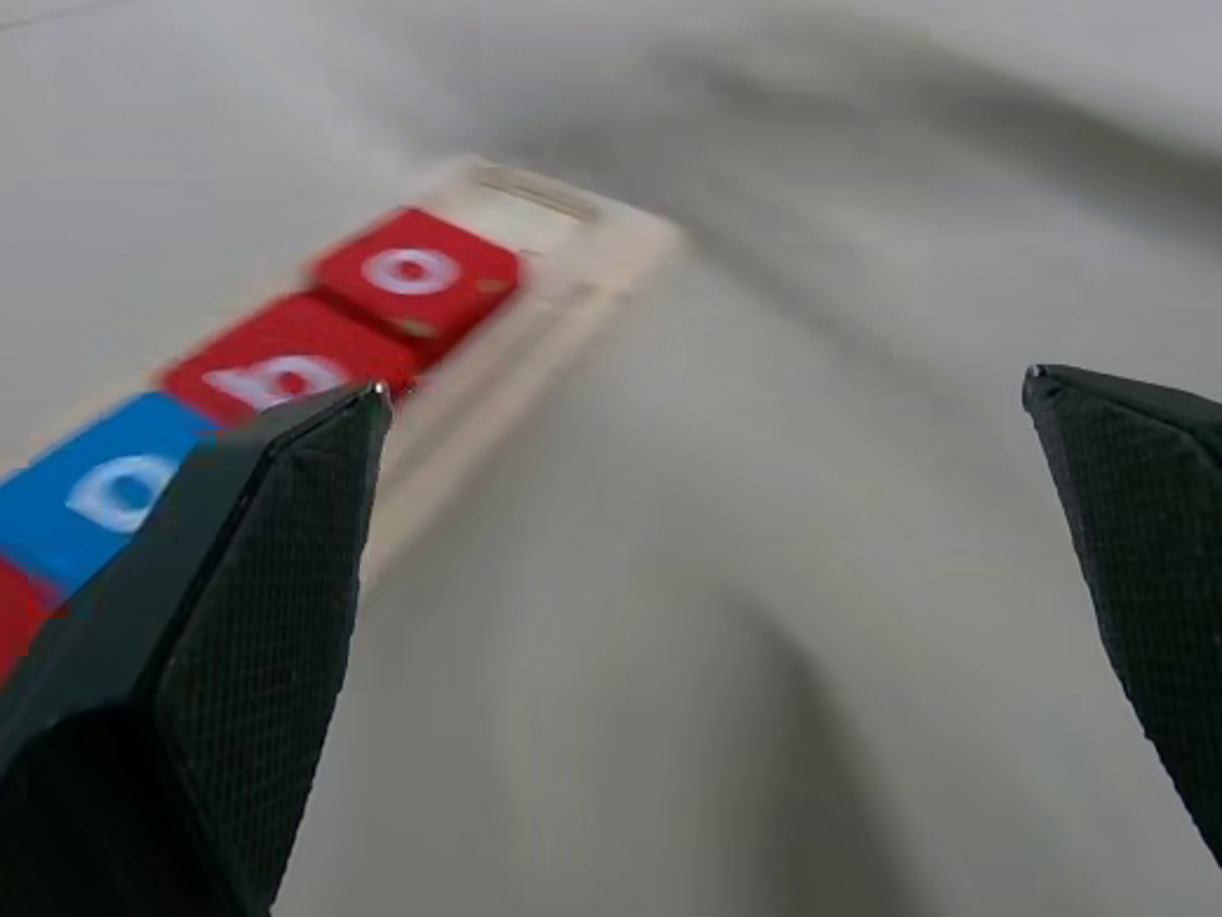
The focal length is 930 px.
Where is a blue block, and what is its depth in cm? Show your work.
Position in the image: (69, 509)
Edge pixels: (13, 560), (172, 400)
Size in pixels = √((172 − 13)² + (560 − 400)²) = 226 px
Actual size ≈ 3.5 cm
Depth = focal length × actual size ÷ size in pixels = 930 × 3.5 ÷ 226 = 14.4 cm
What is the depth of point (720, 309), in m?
0.211
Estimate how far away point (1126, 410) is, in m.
0.083
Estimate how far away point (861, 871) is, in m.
0.118
